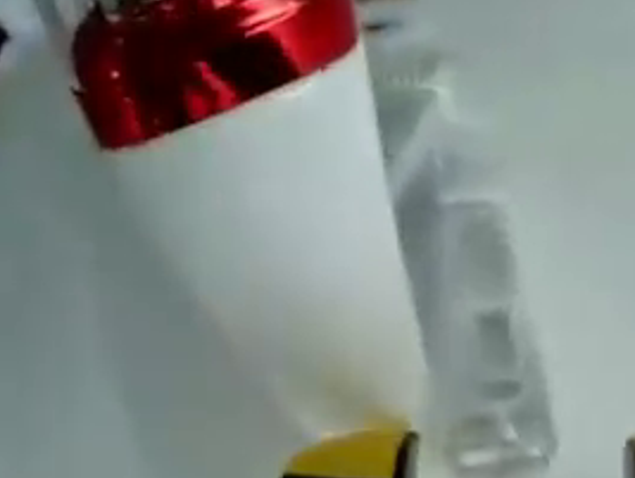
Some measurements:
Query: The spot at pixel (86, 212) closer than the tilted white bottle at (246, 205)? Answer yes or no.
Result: No.
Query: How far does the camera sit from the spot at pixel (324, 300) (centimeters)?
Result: I'd estimate 8 cm.
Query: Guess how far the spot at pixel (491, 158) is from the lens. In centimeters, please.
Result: The depth is 21 cm.
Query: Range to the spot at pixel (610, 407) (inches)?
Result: The spot at pixel (610, 407) sits about 5 in away.
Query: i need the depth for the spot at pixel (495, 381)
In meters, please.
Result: It's roughly 0.14 m from the lens.
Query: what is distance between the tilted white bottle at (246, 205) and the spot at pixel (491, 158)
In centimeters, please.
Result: Roughly 17 cm in a straight line.
